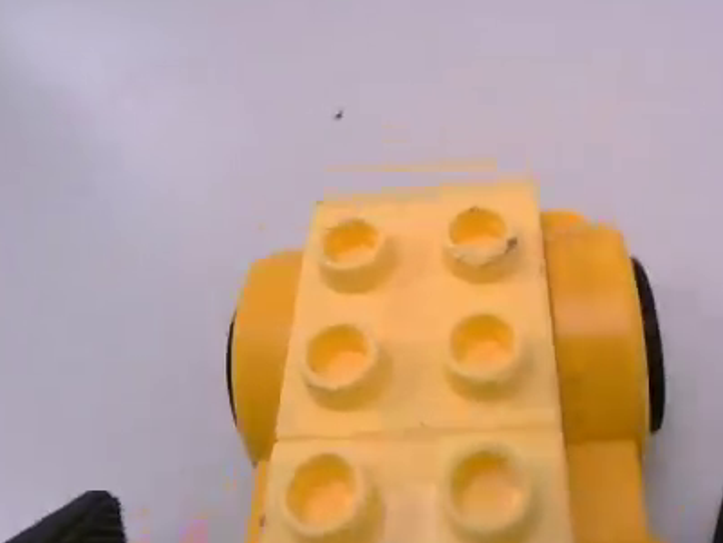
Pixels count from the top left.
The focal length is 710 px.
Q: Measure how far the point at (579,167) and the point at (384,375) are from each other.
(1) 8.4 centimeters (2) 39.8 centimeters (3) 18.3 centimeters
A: (1) 8.4 centimeters
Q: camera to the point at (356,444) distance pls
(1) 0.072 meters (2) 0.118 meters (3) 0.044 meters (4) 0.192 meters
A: (1) 0.072 meters
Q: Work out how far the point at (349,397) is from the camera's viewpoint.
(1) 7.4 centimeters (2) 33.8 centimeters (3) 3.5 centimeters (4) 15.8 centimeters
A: (1) 7.4 centimeters
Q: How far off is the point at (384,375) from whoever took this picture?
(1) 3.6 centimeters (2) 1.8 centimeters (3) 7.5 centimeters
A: (3) 7.5 centimeters
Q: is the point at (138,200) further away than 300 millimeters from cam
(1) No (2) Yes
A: (1) No
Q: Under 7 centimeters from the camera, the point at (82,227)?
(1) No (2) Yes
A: (1) No
